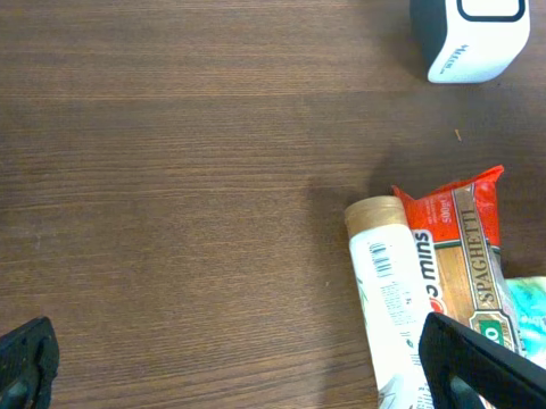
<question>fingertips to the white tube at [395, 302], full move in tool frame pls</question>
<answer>right: 11.4 centimeters, down: 11.2 centimeters, forward: 14.2 centimeters</answer>
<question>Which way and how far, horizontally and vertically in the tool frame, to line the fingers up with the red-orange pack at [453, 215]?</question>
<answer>right: 17.0 centimeters, down: 6.4 centimeters</answer>
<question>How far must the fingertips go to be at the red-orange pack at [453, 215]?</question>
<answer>26.3 centimeters</answer>
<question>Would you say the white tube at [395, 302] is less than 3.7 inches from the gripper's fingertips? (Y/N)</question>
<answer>N</answer>
